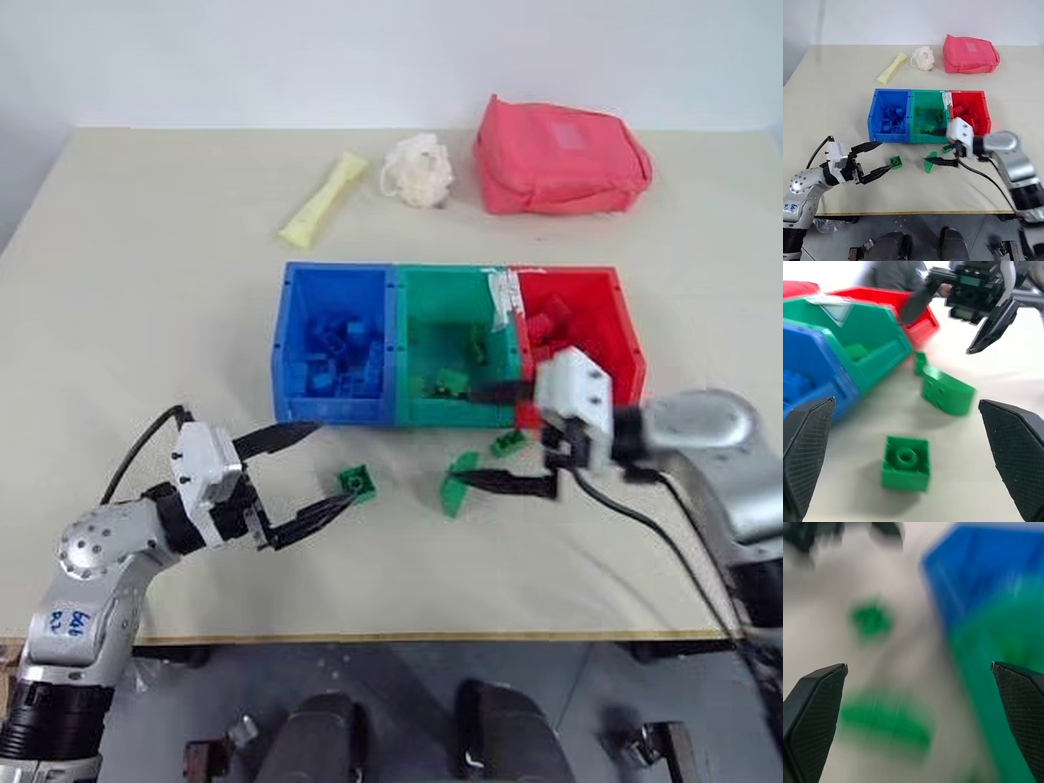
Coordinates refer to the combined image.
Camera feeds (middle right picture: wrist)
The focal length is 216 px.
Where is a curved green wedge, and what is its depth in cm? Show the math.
Position in the image: (947, 391)
Edge pixels: (922, 381), (970, 406)
Apparent span = √((970 − 922)² + (406 − 381)²) = 54 px
Real span ≈ 5.5 cm
Depth = focal length × real span ÷ apparent span = 216 × 5.5 ÷ 54 = 22.0 cm
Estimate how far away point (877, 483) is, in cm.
15.2
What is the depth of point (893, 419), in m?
0.211
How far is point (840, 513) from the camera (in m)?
0.134
